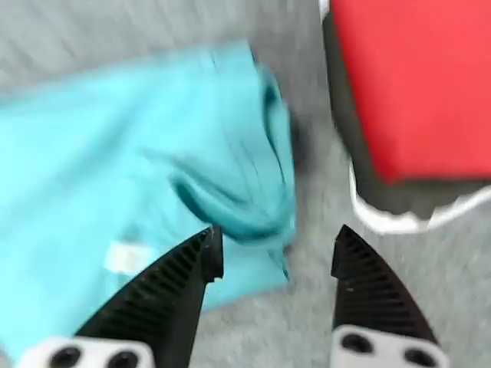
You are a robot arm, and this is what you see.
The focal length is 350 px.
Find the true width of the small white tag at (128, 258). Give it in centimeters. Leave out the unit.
2
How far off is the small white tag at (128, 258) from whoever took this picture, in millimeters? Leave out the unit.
208
